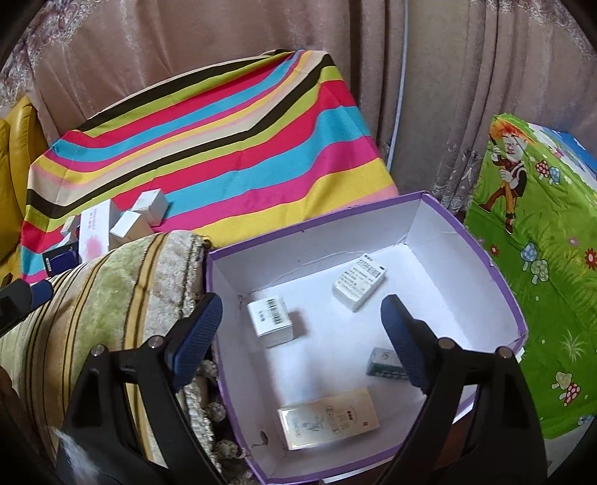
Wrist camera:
[request] Distance of the spot at pixel x=351, y=402 relative to the spot at pixel x=264, y=287?
1) 36 cm 2) 19 cm
[reply] 2) 19 cm
[request] Estimate the distance between the camera and the spot at pixel x=384, y=309.
1) 11 cm 2) 7 cm
[reply] 1) 11 cm
[request] Tell me how far into the scene the spot at pixel x=285, y=88 sits, measured from the camera.
1) 43 cm 2) 81 cm
[reply] 1) 43 cm
[request] What is the distance between the camera and the spot at pixel x=419, y=102?
1) 61 cm 2) 29 cm
[reply] 1) 61 cm
[request] checking depth order, the spot at pixel x=267, y=402 or the spot at pixel x=146, y=288 nearer the camera?
1) the spot at pixel x=267, y=402 2) the spot at pixel x=146, y=288
[reply] 2) the spot at pixel x=146, y=288
[request] Depth order question: does the spot at pixel x=264, y=287 come after the spot at pixel x=351, y=402 going away from the camera?
1) Yes 2) No
[reply] 1) Yes
